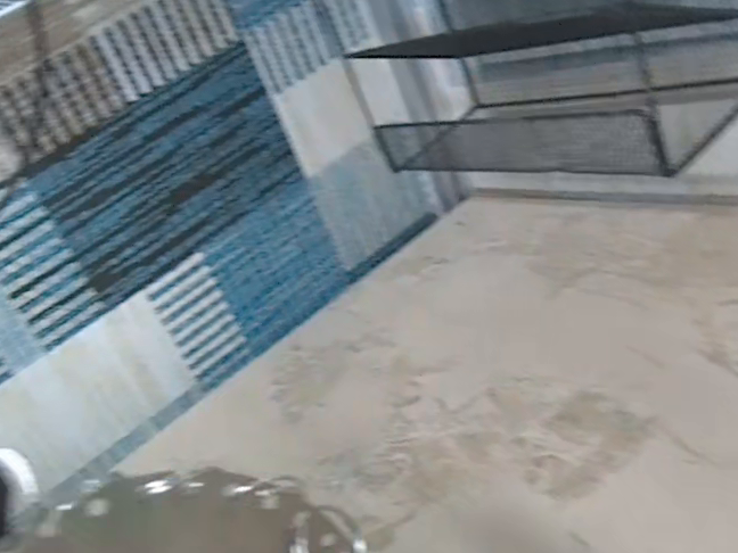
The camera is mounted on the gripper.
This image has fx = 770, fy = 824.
The surface at 704,30 lies at roughly 60 cm from the camera.
The surface at 234,270 lies at roughly 82 cm from the camera.
The surface at 663,237 lies at roughly 63 cm from the camera.
The surface at 116,201 lies at roughly 75 cm from the camera.
The surface at 457,471 lies at roughly 48 cm from the camera.
